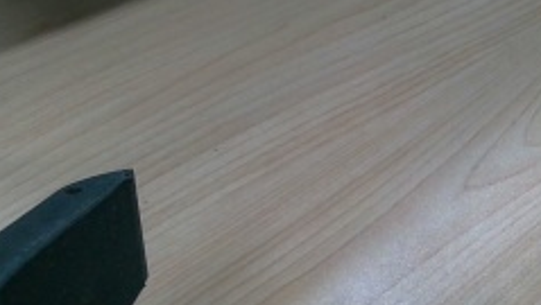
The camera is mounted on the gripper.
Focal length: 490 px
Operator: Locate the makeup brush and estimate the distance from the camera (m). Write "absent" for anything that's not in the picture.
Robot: absent
Operator: The spot at [318, 276] vs the wooden table at [392, 114], which is nearer the lens? Write "absent" for anything that's not in the picture.
Robot: The spot at [318, 276], by the look of it.
